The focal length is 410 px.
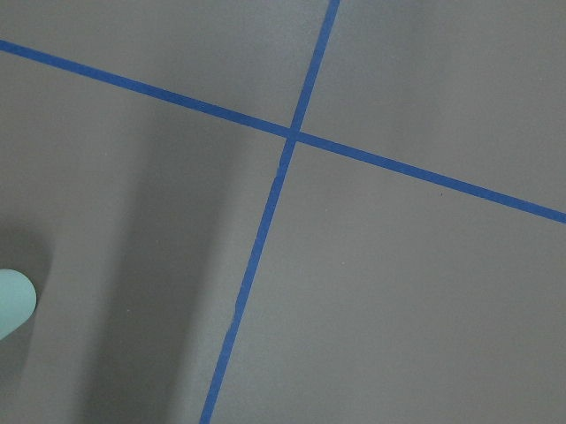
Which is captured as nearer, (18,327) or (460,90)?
(18,327)

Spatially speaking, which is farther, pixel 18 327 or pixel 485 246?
pixel 485 246

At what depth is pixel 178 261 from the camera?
405mm

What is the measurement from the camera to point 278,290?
1.342ft

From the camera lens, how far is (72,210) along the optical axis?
40.0cm

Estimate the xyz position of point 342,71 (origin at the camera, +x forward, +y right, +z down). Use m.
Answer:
(0.408, 0.060, -0.140)

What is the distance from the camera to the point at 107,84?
15.74 inches

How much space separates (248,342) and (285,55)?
0.949 ft

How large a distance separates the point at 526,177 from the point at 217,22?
1.144 feet

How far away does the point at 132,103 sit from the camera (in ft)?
1.316

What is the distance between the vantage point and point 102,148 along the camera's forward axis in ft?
1.314

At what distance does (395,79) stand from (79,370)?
0.428m

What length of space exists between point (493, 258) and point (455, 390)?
0.141 metres

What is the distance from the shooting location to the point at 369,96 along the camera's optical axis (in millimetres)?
409

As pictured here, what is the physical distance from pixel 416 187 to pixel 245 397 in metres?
0.272

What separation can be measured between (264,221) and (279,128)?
0.094m

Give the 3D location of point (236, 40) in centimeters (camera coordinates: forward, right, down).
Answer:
(40.4, -4.6, -16.9)

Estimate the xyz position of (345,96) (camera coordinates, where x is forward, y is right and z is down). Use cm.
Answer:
(40.9, 6.2, -11.4)

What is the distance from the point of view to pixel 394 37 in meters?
0.410

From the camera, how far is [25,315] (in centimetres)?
38.0

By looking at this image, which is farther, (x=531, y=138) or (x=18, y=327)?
(x=531, y=138)
